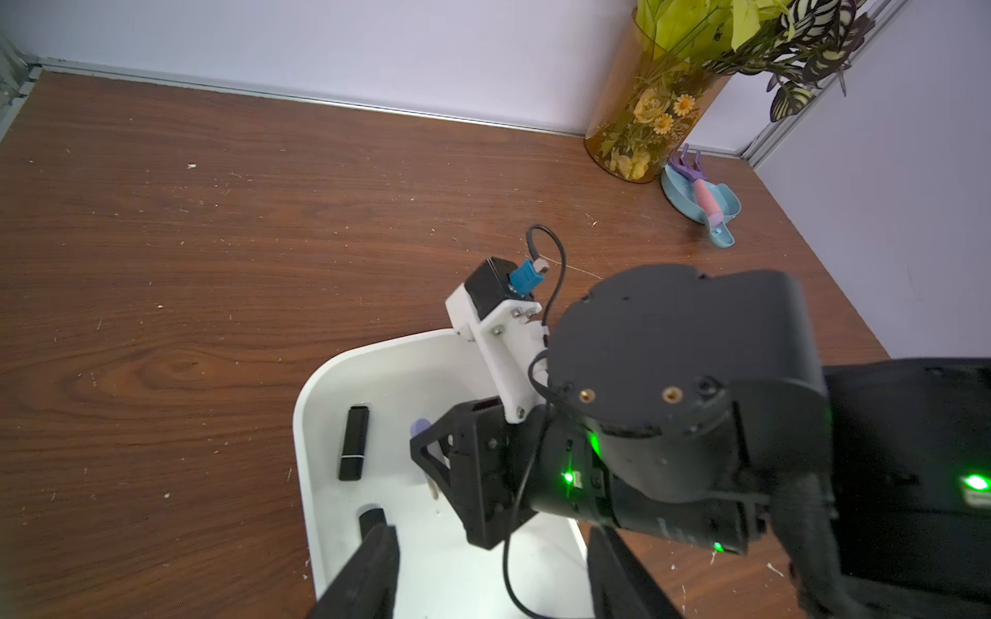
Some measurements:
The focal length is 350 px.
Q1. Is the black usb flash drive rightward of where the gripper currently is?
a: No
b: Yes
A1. a: No

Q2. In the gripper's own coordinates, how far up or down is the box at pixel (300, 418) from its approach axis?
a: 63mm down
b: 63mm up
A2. a: 63mm down

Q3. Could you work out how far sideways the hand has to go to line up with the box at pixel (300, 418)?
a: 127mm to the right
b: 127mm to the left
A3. b: 127mm to the left

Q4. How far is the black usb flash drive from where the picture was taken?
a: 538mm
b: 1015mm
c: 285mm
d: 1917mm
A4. c: 285mm

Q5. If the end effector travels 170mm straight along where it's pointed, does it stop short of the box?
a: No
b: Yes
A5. a: No

